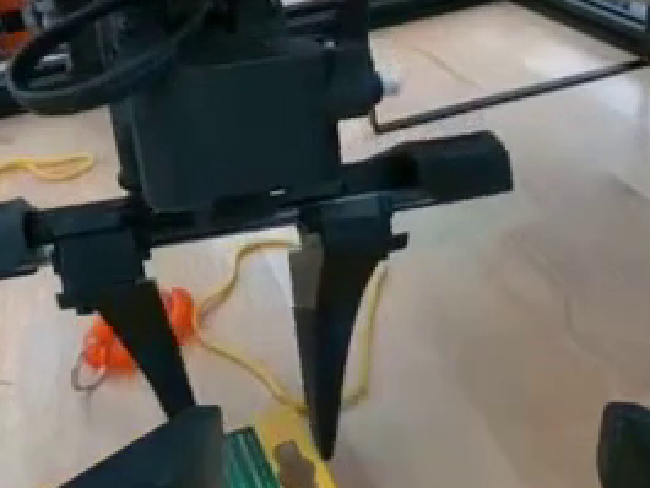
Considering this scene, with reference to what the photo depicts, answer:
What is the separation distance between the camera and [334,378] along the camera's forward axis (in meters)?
0.264

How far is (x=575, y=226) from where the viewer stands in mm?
394

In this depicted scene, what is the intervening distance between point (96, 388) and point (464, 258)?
0.586 ft

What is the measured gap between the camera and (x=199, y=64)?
0.189 metres

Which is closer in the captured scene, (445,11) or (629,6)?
(629,6)

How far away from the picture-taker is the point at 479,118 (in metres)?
0.525

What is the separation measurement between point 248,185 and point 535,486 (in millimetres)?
142

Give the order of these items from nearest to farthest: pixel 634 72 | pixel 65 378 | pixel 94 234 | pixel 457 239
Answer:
pixel 94 234 < pixel 65 378 < pixel 457 239 < pixel 634 72

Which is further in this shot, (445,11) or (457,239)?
(445,11)

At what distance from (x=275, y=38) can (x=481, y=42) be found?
465mm

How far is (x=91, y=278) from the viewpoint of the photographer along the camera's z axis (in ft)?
0.770

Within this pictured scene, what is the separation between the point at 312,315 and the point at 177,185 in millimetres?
85

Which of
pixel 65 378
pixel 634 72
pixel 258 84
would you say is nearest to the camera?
pixel 258 84

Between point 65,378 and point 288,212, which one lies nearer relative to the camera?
point 288,212

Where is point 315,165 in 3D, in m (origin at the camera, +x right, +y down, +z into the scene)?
(-0.002, -0.019, 0.198)

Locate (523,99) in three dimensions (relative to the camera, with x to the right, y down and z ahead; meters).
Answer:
(0.134, -0.096, 0.543)

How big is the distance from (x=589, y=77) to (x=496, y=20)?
16.0 cm

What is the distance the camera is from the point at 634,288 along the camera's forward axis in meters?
0.343

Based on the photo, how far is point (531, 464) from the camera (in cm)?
26.5

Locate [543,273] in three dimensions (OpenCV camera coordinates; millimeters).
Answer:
(99, 14, 362)

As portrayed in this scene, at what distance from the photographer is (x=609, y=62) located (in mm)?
574

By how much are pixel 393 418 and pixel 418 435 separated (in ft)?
0.046

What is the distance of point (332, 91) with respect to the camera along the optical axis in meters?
0.194
